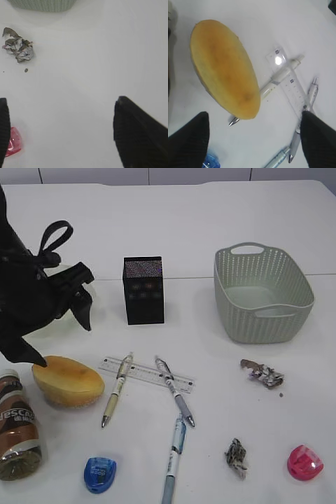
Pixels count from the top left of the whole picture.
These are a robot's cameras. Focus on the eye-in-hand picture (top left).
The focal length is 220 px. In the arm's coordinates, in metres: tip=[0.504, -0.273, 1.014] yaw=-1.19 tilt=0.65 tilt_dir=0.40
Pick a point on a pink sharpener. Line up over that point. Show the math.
Pink sharpener: pixel (13, 146)
Where the gripper would land: (59, 106)
Gap right in the image ≈ -0.068 m
Gap up in the image ≈ -0.056 m
Image right, in the arm's axes = (cos(yaw), sin(yaw)) = (cos(-1.19), sin(-1.19)) = (0.372, -0.928)
Image up, in the arm's axes = (-sin(yaw), cos(yaw)) = (0.928, 0.372)
Move = gap right * image right + gap up * image up = -0.068 * (0.372, -0.928) + (-0.056) * (0.928, 0.372) = (-0.077, 0.042) m
Goal = tip + move = (0.504, -0.273) + (-0.077, 0.042) = (0.427, -0.231) m
Length of the move = sqrt((-0.077)^2 + 0.042^2) = 0.088 m
Lined up before moving (within 0.02 m)? 0.088 >= 0.02, so no
